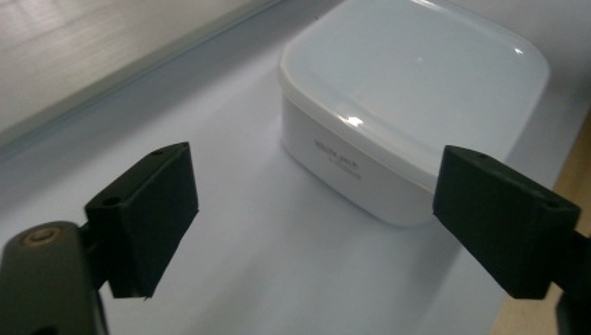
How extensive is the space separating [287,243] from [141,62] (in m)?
0.16

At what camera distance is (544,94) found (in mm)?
246

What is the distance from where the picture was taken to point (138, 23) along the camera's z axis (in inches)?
8.91

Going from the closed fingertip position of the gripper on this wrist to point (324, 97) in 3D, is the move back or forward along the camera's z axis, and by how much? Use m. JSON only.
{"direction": "forward", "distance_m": 0.022}

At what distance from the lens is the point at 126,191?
72 millimetres

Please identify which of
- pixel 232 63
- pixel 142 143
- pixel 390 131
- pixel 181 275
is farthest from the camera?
pixel 232 63

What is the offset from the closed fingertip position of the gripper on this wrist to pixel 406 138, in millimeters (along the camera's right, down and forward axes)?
(36, -14, 13)

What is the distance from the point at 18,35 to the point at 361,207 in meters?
0.26

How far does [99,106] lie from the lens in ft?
0.66

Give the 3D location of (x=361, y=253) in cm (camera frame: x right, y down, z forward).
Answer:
(3.6, 4.6, 16.3)

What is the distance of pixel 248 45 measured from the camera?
0.805 feet

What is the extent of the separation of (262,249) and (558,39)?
13.44 inches

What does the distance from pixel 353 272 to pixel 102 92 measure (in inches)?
7.62

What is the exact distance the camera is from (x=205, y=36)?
23.7 cm

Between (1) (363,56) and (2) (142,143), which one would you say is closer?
(1) (363,56)

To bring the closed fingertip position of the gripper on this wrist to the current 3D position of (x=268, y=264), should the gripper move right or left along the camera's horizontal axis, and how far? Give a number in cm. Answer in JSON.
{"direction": "left", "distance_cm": 2.4}

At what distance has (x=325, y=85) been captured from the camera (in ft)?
0.45

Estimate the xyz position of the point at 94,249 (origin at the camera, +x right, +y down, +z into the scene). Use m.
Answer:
(-0.046, 0.018, 0.068)

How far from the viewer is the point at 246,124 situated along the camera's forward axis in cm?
20.3

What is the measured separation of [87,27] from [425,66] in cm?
23.5

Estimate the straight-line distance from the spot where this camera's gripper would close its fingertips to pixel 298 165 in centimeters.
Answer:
7.8

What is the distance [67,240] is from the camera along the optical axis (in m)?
0.06

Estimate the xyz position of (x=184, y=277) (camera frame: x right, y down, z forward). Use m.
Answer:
(-0.055, 0.054, 0.150)

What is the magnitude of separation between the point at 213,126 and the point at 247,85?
0.04m

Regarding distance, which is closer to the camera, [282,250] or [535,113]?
[282,250]

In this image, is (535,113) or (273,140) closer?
(273,140)

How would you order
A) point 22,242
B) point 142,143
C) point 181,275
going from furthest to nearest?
point 142,143 → point 181,275 → point 22,242
